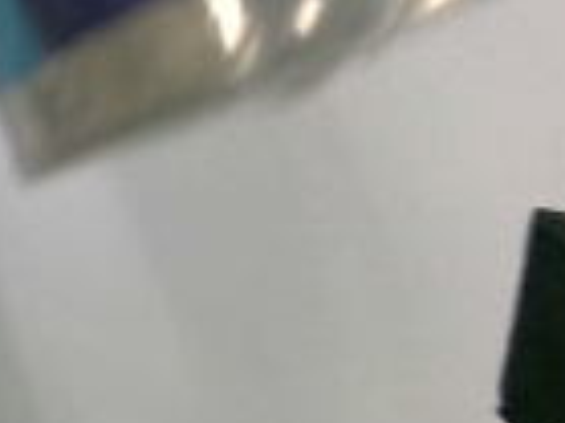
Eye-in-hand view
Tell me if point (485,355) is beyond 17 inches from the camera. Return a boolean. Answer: false
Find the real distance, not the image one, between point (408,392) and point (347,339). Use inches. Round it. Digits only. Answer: 1
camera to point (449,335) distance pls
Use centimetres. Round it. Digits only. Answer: 27
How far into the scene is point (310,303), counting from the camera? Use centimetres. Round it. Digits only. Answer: 24
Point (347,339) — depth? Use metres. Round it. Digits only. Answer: 0.24
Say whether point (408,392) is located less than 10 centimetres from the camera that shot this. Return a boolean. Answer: false
